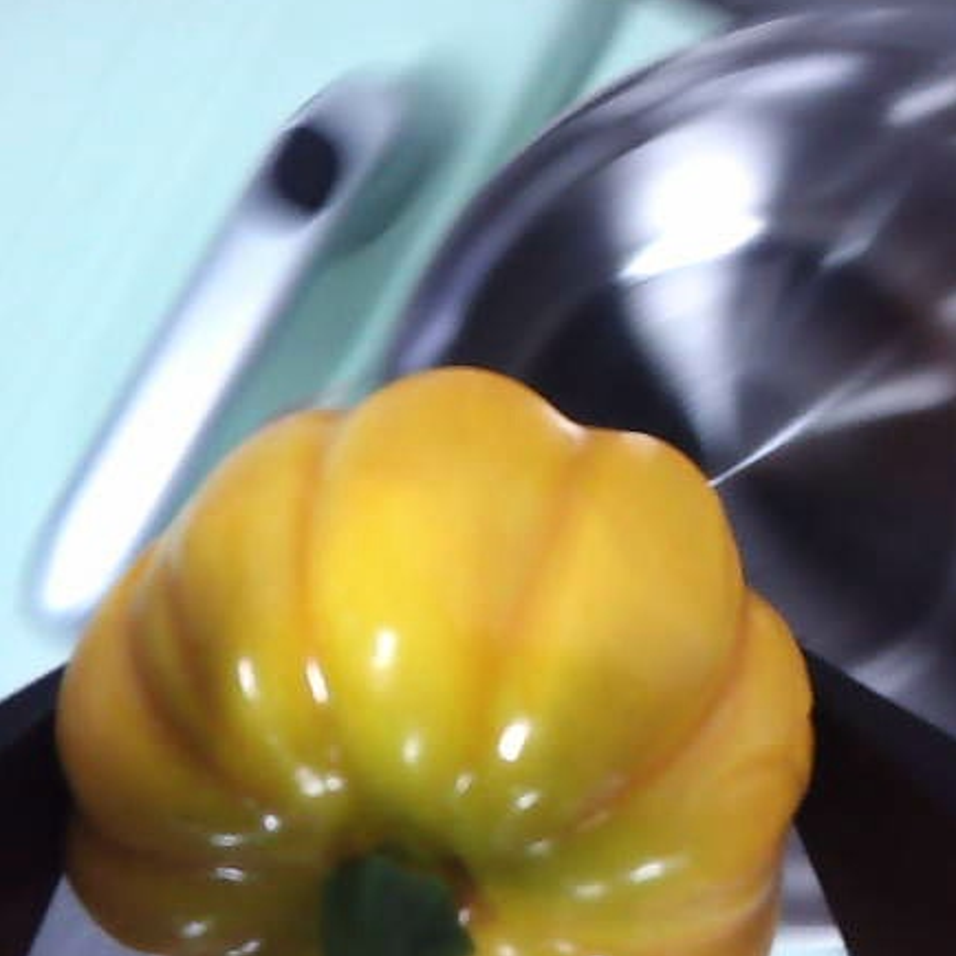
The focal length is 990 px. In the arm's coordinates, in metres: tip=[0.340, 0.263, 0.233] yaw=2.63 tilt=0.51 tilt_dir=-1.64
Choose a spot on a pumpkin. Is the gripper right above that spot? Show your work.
Pumpkin: pixel (439, 677)
Spot straight below the gripper: (444, 680)
Error right in the image ≈ 0.009 m
Error up in the image ≈ 0.007 m
Image right, in the arm's axes = (cos(yaw), sin(yaw)) = (cos(2.63), sin(2.63)) = (-0.872, 0.490)
Image up, in the arm's axes = (-sin(yaw), cos(yaw)) = (-0.490, -0.872)
Move = error right × image right + error up × image up = 0.009 × (-0.872, 0.490) + 0.007 × (-0.490, -0.872) = (-0.011, -0.002) m
New position = tip + move = (0.340, 0.263) + (-0.011, -0.002) = (0.329, 0.261) m
Distance to move = √((-0.011)² + (-0.002)²) = 0.011 m
Lined up (within 0.02 m)? 0.011 < 0.02, so yes
